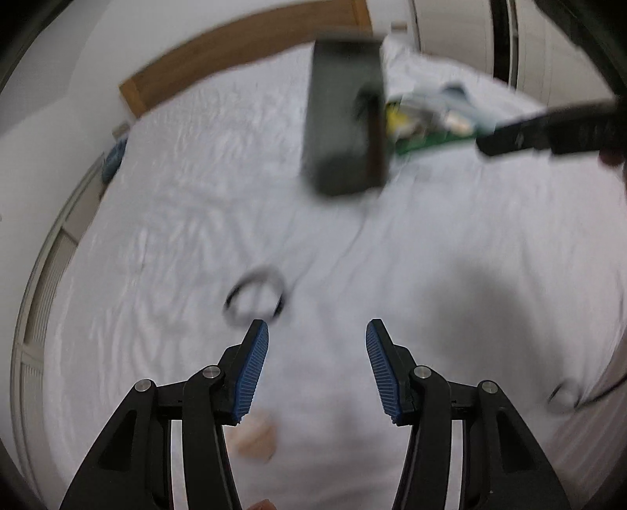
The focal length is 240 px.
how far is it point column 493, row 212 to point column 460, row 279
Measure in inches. 4.9
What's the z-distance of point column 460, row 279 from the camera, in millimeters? 219
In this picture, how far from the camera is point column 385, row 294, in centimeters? 23.4
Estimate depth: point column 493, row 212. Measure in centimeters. 24.9
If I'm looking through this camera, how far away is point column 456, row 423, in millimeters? 149
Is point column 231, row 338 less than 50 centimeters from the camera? yes
